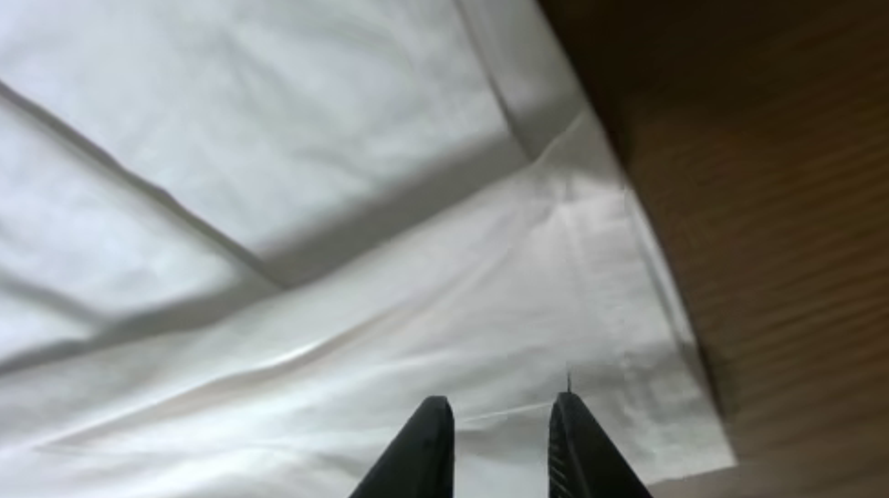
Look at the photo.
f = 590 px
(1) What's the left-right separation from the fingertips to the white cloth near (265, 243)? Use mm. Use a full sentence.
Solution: To line the gripper up with the white cloth near (265, 243), it needs to move 82mm to the left.
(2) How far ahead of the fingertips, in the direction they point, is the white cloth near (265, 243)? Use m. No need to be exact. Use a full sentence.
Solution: The approach depth from the fingertips to the white cloth near (265, 243) is about 0.11m.
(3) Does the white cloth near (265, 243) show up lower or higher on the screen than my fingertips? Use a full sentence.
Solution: In the frame, the white cloth near (265, 243) appears higher than the fingertips.
